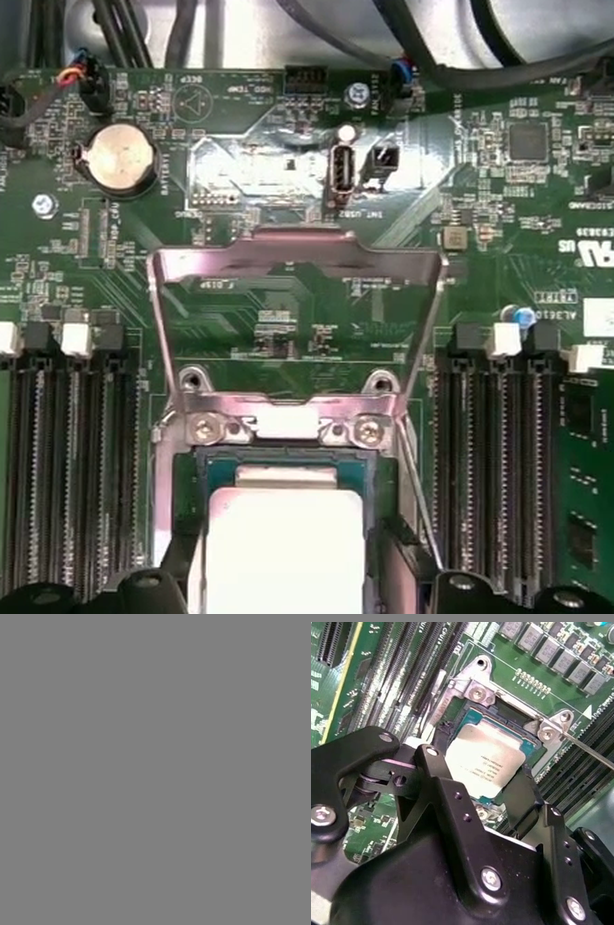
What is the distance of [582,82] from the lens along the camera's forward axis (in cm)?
17.2

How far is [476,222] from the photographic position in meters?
0.168

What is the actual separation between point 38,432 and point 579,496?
0.491 ft

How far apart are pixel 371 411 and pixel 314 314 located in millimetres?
32

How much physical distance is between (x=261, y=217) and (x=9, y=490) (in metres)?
0.109

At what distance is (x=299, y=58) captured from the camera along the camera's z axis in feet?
0.593

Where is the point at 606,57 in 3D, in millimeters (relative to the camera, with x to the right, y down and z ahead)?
(86, -72, 163)

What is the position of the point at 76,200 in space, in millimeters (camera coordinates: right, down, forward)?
(-70, -33, 160)

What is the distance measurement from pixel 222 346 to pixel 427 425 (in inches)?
2.53

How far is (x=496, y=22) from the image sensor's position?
0.176 metres

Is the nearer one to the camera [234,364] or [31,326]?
[31,326]

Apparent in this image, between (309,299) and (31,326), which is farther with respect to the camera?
(309,299)

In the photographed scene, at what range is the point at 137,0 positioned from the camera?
0.182 metres

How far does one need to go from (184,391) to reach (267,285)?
1.56 inches

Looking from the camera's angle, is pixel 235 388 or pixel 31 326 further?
pixel 235 388

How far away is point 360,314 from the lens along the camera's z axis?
0.163 metres

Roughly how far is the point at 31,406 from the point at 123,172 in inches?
2.91

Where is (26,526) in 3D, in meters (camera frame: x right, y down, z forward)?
(-0.081, 0.064, 0.150)

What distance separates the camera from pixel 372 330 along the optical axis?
0.163 meters

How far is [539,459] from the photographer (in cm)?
16.0

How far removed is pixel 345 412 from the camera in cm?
15.4
